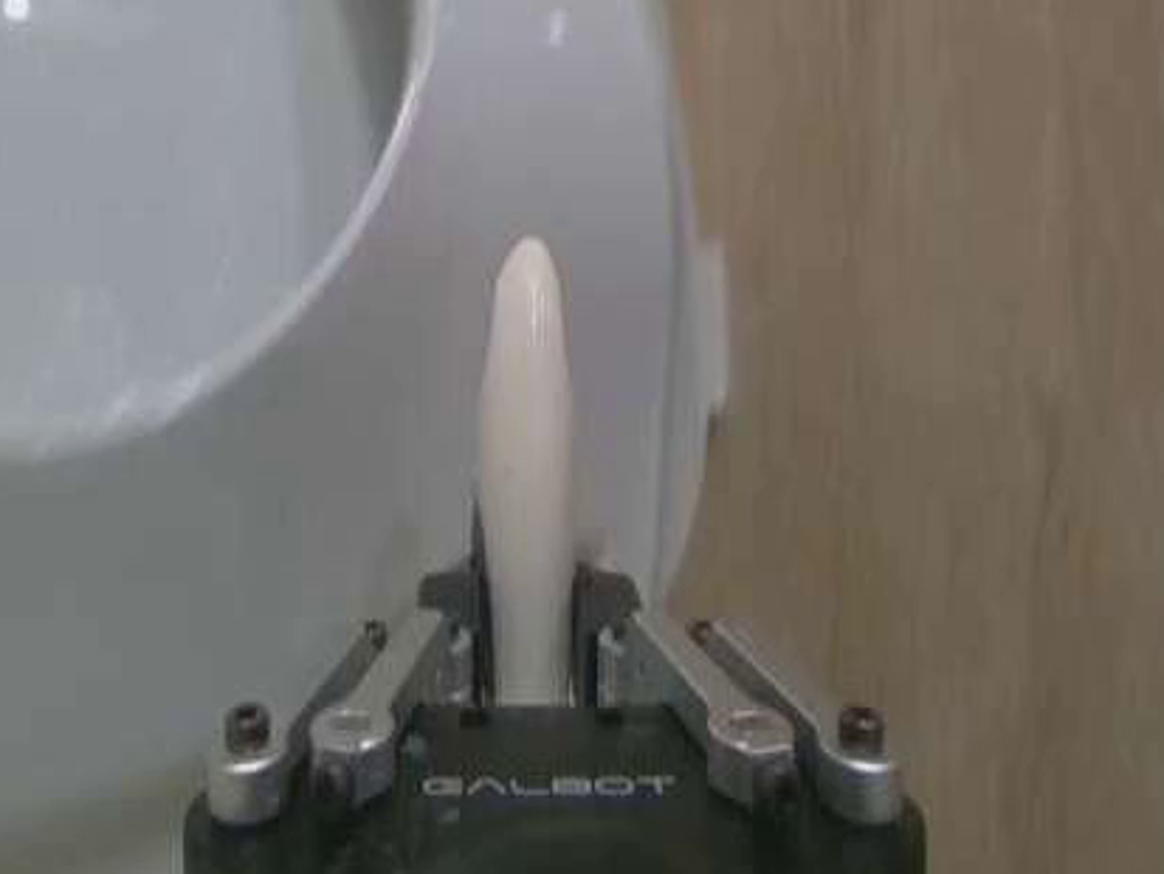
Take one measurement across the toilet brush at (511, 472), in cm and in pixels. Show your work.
Physical size ≈ 1.8 cm
Endpoints: (479, 474), (569, 470)
Size in the image = √((569 - 479)² + (474 - 470)²) = 90 px
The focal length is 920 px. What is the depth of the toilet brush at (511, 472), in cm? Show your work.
Distance from the camera = focal length × physical size / size in the image = 920 × 1.8 / 90 = 18.4 cm
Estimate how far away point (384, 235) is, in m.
0.216
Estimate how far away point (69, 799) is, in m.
0.191
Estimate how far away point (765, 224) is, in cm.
61.2
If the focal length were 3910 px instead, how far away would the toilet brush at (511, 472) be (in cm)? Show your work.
Distance from the camera = focal length × physical size / size in the image = 3910 × 1.8 / 90 = 78.2 cm
